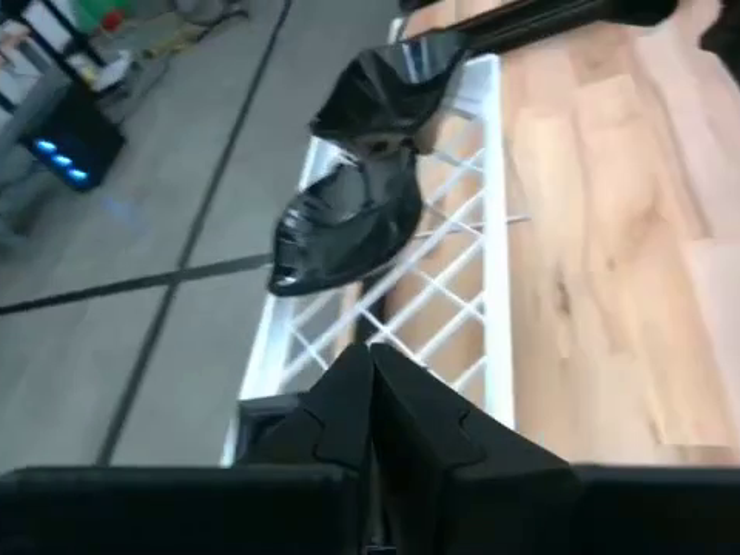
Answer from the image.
**Question:** Guess how far the plates at column 350, row 228 is from the lens.
**Answer:** 274 mm

**Question:** I want to know how far the plates at column 350, row 228 is from the point at column 506, row 343.
**Answer:** 102 mm

**Question:** Estimate depth: the point at column 62, row 97.
**Answer:** 2783 mm

**Question:** the point at column 191, row 241 further from lens than the point at column 389, row 221
**Answer:** yes

**Question:** Estimate depth: the point at column 506, row 343.
**Answer:** 227 mm

**Question:** The point at column 395, row 218 or the point at column 688, row 65: which one is nearer the camera?
**Answer:** the point at column 395, row 218

**Question:** how far away is the point at column 312, row 372 from the camera in this shot
**Answer:** 276 mm

